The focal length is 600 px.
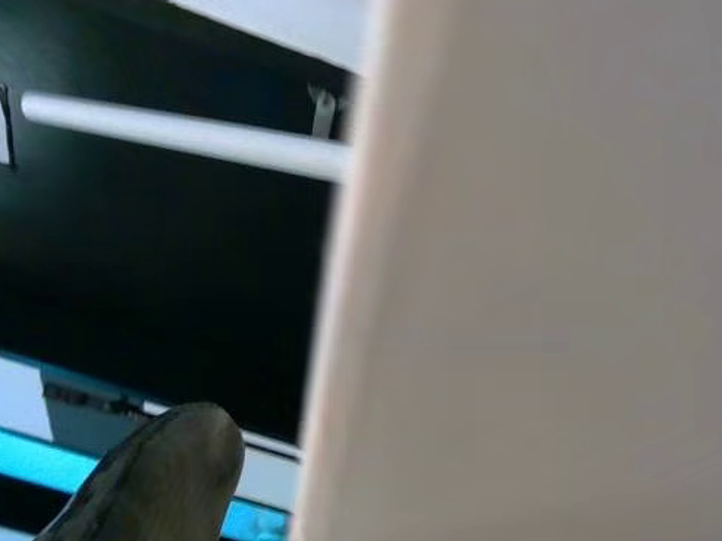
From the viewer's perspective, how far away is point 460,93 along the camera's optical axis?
8.2 cm

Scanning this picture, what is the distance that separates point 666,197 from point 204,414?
7.2 cm

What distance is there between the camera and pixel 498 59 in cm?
8.1

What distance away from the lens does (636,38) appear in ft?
0.257

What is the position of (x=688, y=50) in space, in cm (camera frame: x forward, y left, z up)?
(7.7, -4.2, 2.8)

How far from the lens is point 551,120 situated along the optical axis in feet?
0.261

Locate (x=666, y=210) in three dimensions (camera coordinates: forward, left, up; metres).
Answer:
(0.077, -0.039, 0.008)

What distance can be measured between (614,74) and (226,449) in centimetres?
7.7

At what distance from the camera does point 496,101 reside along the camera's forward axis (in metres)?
0.081

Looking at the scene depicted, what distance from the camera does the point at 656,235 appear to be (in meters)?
0.077

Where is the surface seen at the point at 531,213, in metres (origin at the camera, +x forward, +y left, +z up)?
(0.080, -0.023, 0.008)

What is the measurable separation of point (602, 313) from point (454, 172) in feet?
0.089

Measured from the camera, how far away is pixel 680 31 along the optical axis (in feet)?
0.256

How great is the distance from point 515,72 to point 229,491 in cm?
7.5

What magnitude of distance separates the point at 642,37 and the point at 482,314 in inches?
1.63

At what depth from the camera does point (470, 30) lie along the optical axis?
0.270 ft

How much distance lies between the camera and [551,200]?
0.260 ft
